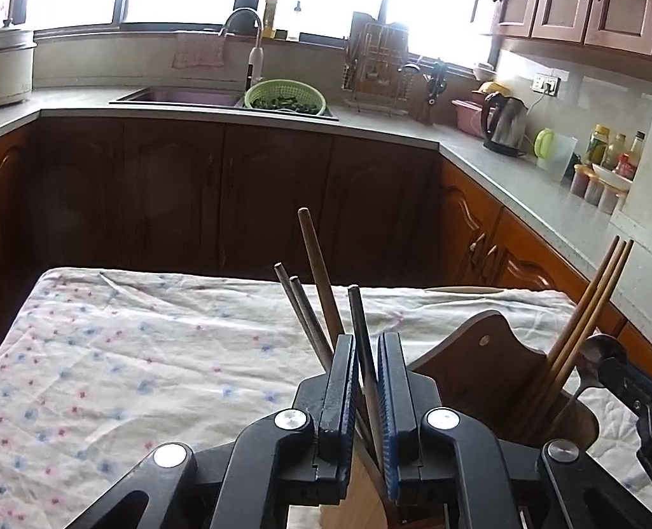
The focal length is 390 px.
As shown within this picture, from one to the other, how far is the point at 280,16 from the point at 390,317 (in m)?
1.570

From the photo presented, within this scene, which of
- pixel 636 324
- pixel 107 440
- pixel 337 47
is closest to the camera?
pixel 107 440

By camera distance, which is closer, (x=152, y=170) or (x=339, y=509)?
(x=339, y=509)

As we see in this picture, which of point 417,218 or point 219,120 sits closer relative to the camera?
point 219,120

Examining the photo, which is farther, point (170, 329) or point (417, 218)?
point (417, 218)

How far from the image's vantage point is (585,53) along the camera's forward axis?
95.6cm

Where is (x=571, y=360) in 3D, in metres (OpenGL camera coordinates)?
(0.149, -0.062, -0.203)

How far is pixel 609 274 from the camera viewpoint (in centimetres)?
20.2

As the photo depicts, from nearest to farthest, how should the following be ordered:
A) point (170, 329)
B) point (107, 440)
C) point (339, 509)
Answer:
point (339, 509) → point (107, 440) → point (170, 329)

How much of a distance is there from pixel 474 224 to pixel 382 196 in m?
0.393

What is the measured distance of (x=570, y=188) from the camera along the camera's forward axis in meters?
1.027

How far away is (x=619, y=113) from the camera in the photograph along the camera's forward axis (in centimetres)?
99.9

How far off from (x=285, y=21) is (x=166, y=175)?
0.896 meters

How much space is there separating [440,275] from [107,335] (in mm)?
1032

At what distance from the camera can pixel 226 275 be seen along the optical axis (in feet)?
4.749

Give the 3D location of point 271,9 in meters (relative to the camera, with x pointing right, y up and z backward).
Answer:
(-0.259, 1.095, -1.430)

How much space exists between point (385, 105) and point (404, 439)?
5.379 feet

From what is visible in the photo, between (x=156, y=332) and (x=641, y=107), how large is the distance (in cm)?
142.4

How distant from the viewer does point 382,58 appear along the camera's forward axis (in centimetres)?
143.8

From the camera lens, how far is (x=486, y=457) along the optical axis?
6.6 centimetres

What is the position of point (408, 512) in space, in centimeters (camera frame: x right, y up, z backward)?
(3.6, -11.7, -15.4)

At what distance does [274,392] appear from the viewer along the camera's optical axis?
1.138ft

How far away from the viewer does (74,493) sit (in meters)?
0.214
